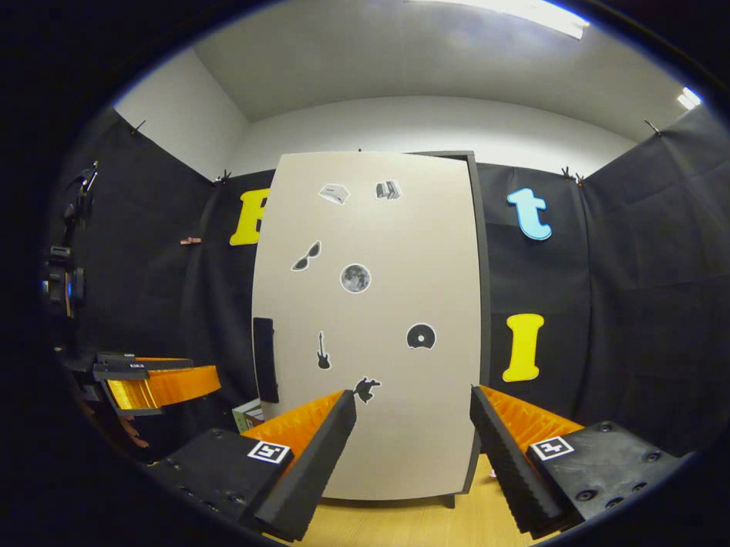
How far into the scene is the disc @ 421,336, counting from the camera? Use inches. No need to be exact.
13 inches
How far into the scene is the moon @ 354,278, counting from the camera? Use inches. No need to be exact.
14 inches
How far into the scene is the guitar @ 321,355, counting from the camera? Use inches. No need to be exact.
13 inches
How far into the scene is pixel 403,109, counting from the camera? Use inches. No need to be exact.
46 inches
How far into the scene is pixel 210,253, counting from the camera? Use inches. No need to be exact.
37 inches
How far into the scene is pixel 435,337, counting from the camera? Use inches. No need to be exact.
13 inches
